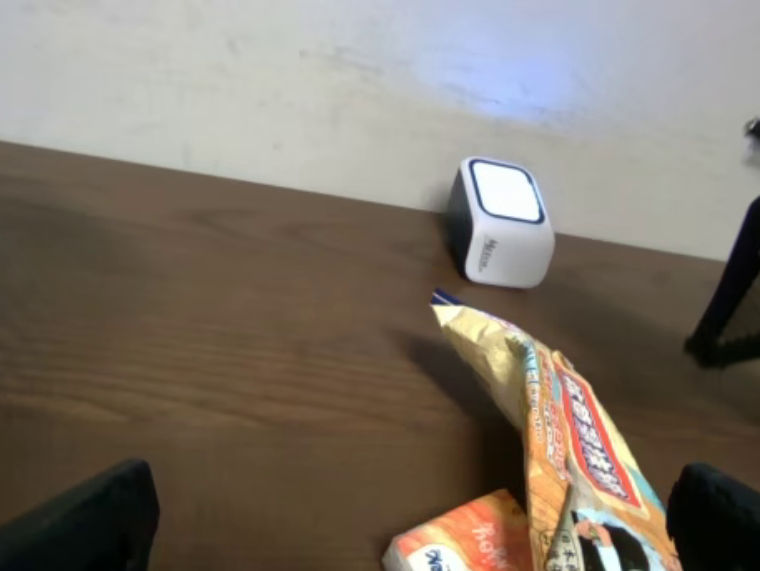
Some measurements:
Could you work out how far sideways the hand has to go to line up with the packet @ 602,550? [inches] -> right 3.1 inches
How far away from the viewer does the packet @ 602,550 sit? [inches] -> about 8.5 inches
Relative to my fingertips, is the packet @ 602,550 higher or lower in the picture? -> lower
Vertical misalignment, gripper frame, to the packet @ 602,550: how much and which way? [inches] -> down 4.4 inches
